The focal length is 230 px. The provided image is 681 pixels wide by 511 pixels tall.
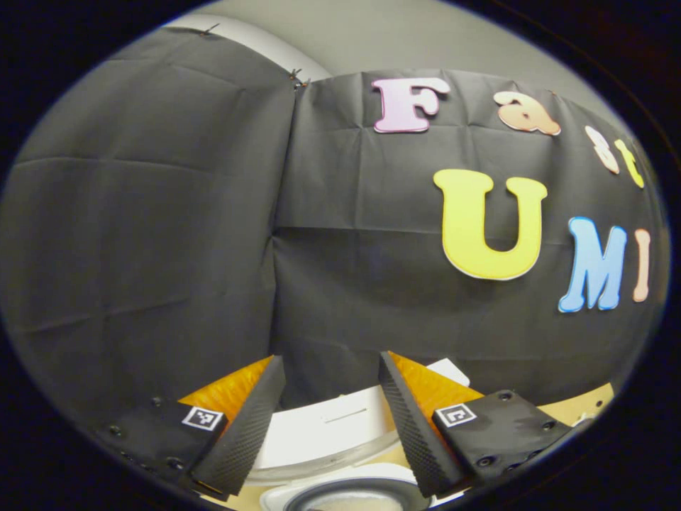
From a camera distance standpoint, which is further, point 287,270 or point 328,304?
point 287,270

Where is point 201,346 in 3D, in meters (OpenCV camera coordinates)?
(-0.416, 0.315, 0.541)

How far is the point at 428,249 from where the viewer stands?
0.59 m

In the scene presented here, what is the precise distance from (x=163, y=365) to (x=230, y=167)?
2.349 feet

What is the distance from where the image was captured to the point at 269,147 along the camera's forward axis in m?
0.74

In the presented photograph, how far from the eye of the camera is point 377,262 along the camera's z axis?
645 mm

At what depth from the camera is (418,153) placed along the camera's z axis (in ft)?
2.00

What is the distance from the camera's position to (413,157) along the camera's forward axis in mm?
615

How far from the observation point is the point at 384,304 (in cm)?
62.6

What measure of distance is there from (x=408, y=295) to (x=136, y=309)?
72.4 cm

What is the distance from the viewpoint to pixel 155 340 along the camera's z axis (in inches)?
16.23

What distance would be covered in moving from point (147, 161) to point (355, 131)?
68.4cm

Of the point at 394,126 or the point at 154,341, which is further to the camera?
the point at 394,126

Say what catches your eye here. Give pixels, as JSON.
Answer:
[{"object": "open rice cooker", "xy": [325, 439]}]

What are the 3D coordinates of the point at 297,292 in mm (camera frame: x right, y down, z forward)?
(-144, 143, 746)

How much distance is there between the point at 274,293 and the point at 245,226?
30.0 centimetres

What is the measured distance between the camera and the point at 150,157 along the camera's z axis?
0.36m
